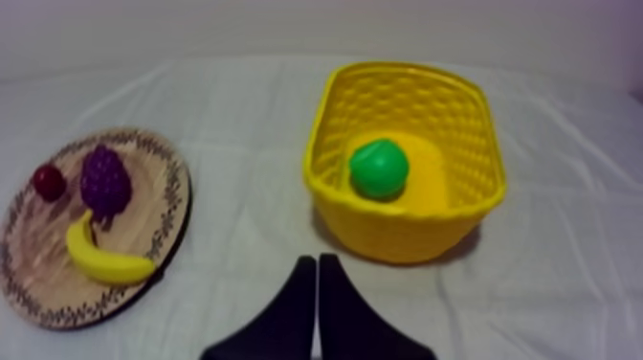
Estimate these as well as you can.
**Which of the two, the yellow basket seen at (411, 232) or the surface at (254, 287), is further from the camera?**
surface at (254, 287)

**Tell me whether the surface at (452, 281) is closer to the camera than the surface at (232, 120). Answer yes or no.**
yes

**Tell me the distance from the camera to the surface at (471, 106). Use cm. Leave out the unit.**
40.2

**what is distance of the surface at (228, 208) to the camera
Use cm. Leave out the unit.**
40.6

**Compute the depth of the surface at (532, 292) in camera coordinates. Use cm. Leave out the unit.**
34.0

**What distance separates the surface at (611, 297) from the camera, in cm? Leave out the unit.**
32.8

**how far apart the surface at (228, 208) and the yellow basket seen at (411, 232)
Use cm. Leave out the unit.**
21.1

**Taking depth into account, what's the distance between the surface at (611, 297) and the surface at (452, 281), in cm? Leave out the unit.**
21.0

